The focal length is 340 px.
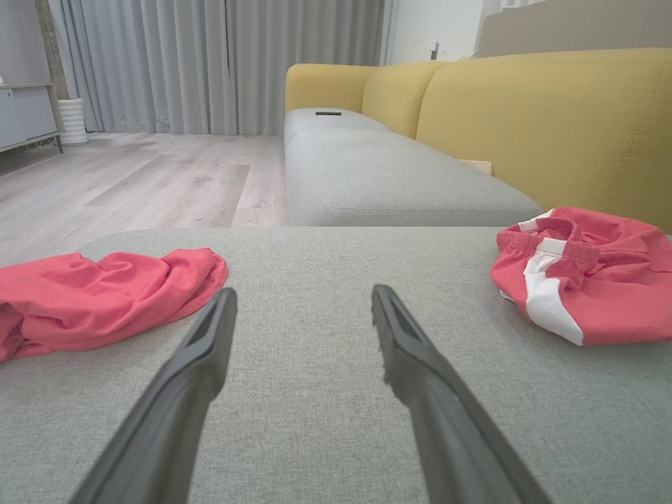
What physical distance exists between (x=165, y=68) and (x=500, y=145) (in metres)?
3.511

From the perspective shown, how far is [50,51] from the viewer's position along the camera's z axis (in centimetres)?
259.4

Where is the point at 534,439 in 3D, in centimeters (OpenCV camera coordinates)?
(13.1, 12.3, 22.7)

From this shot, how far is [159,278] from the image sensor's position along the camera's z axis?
30.1cm

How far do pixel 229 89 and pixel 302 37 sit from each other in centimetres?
89.2

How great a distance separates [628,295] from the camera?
0.320 m

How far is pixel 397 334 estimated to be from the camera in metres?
0.086

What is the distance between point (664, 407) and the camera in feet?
0.845

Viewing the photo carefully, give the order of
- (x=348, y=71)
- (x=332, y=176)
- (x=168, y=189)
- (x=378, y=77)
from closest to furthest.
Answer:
(x=332, y=176) < (x=168, y=189) < (x=378, y=77) < (x=348, y=71)

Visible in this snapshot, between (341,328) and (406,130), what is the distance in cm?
174.4

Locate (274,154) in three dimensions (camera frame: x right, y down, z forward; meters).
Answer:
(-0.513, -0.816, 2.852)

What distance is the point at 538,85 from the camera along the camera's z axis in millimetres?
952

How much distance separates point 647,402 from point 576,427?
0.235 feet

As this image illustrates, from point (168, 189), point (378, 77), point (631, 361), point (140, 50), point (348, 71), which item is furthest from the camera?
point (140, 50)

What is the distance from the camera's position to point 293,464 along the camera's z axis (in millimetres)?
197

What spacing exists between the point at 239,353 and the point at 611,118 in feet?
2.874

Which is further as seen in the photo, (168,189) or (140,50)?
(140,50)

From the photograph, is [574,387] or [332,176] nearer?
[574,387]

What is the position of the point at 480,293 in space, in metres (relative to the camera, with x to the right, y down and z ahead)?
(0.146, 0.043, 0.360)

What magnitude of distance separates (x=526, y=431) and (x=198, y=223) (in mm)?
1452

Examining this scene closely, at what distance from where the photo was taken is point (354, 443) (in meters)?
0.212

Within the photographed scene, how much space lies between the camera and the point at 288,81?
111.85 inches

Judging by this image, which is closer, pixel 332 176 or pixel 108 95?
pixel 332 176
